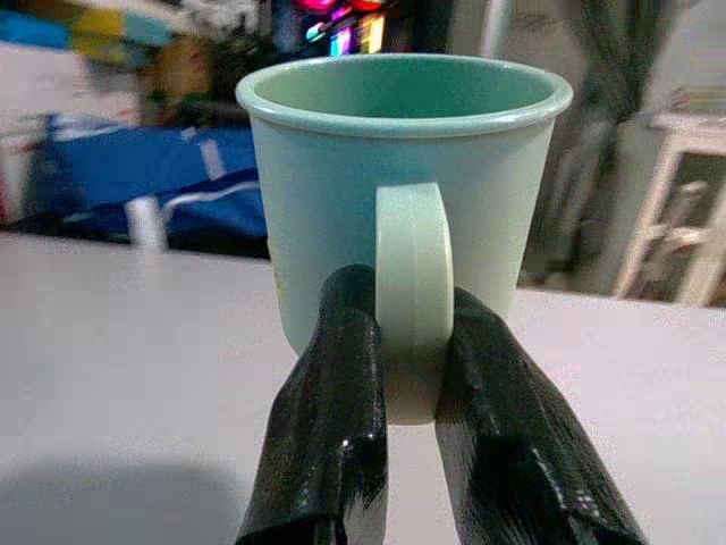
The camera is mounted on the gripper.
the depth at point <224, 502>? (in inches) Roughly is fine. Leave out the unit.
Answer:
9
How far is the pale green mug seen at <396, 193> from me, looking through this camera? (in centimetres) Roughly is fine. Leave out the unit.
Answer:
9
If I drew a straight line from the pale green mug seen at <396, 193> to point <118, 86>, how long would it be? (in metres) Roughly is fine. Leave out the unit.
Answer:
0.90
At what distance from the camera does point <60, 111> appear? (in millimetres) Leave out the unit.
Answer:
675
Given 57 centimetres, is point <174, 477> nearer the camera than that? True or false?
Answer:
True
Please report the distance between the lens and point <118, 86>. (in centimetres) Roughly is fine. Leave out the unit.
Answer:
81
